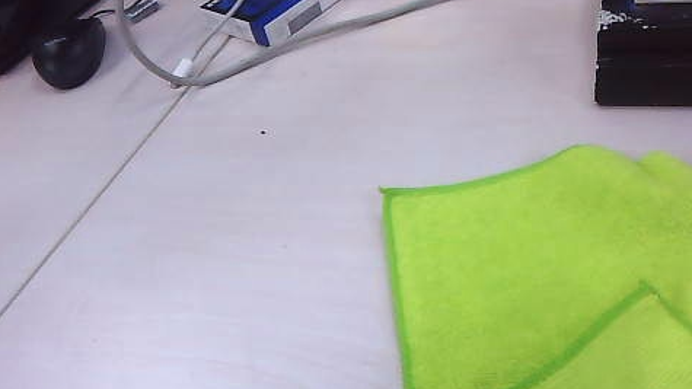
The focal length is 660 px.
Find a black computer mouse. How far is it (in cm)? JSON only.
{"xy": [69, 51], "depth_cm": 59.8}
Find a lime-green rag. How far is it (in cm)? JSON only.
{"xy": [657, 276], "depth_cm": 29.9}
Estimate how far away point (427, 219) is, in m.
0.368
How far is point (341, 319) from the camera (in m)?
0.339
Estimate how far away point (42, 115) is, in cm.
58.0
